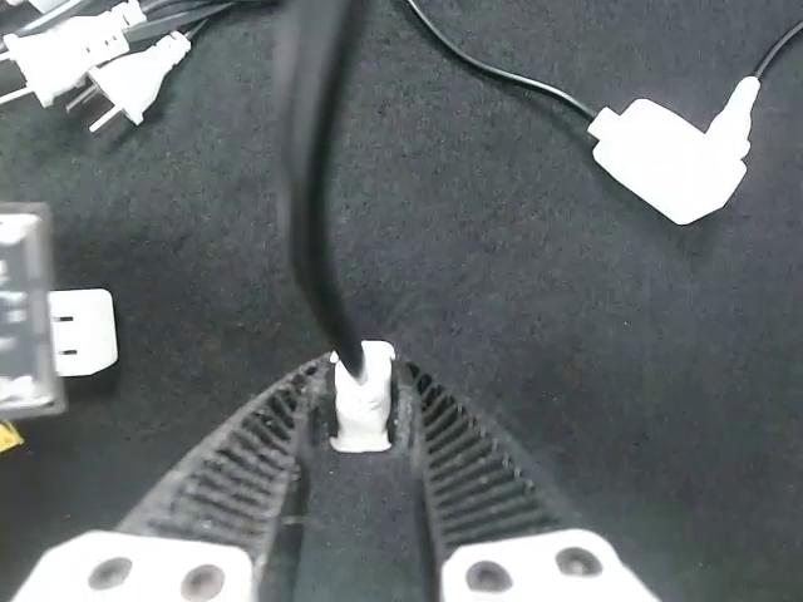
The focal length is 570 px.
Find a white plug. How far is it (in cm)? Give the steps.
Location: (361, 422)
Edges: (336, 396), (390, 396)
Apparent size = 390 - 336 = 54 px
True size ≈ 1.2 cm
Depth = focal length · true size / apparent size = 570 · 1.2 / 54 = 12.7 cm
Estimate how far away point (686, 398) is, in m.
0.230
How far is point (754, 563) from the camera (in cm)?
22.5
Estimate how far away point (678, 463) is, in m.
0.227
